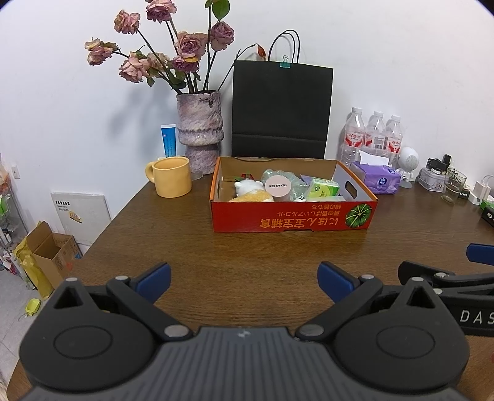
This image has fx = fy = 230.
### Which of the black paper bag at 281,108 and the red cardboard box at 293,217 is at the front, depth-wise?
The red cardboard box.

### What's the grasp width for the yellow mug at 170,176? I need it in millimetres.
91 millimetres.

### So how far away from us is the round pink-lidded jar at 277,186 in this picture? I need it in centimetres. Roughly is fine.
47 centimetres.

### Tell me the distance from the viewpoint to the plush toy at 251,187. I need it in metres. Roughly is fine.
0.47 metres.

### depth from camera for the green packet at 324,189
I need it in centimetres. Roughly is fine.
45 centimetres.

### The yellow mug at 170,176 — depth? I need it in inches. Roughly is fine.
20 inches.

